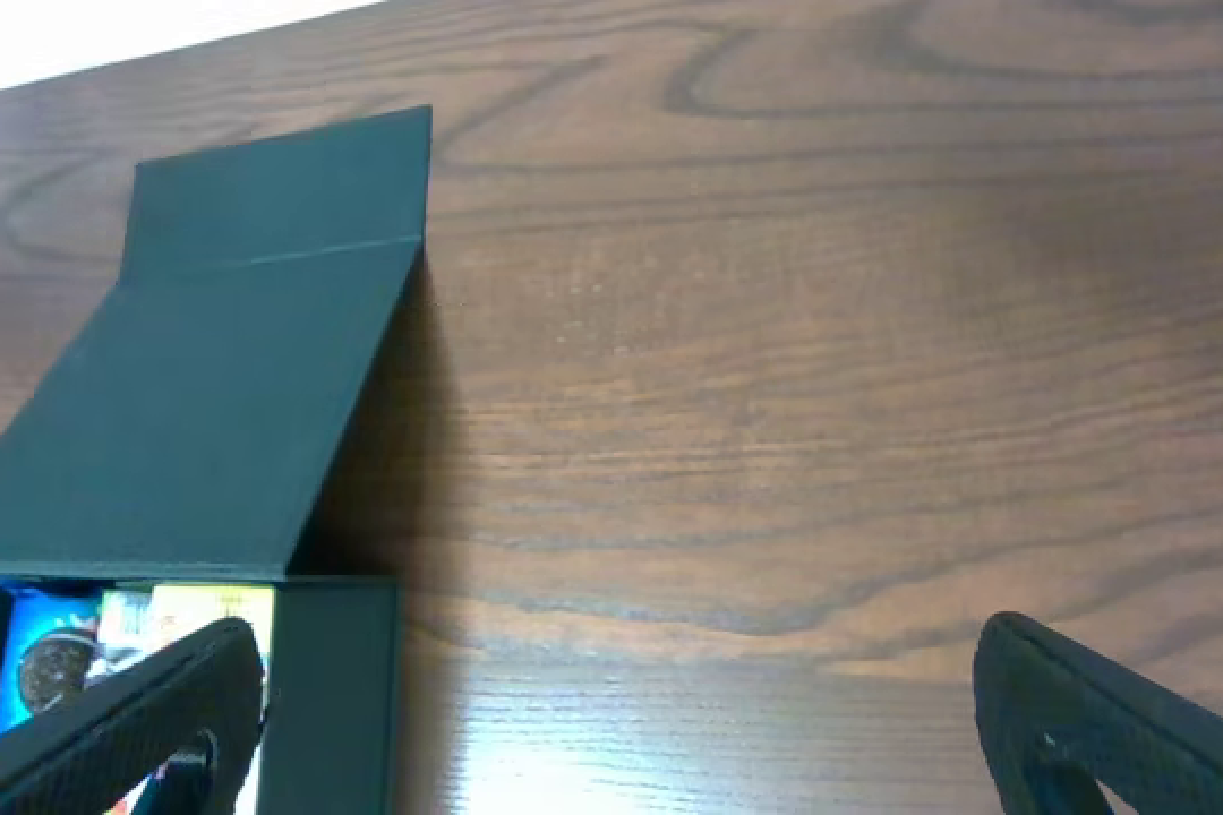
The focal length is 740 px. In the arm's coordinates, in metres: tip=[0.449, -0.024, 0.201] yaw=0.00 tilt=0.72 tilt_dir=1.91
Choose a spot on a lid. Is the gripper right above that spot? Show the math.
Lid: at (148, 476)
Going straight down, the gripper lands at: (757, 617)
Error right in the picture ≈ -0.250 m
Error up in the picture ≈ 0.055 m
Picture right, in the arm's axes = (cos(yaw), sin(yaw)) = (cos(0.00), sin(0.00)) = (1.000, 0.000)
Picture up, in the arm's axes = (-sin(yaw), cos(yaw)) = (0.000, 1.000)
Move = error right · picture right + error up · picture up = -0.250 · (1.000, 0.000) + 0.055 · (0.000, 1.000) = (-0.250, 0.055) m
New position = tip + move = (0.449, -0.024) + (-0.250, 0.055) = (0.199, 0.031) m
Length of the move = √((-0.250)² + 0.055²) = 0.256 m
Lined up (within 0.02 m)? 0.256 ≥ 0.02, so no
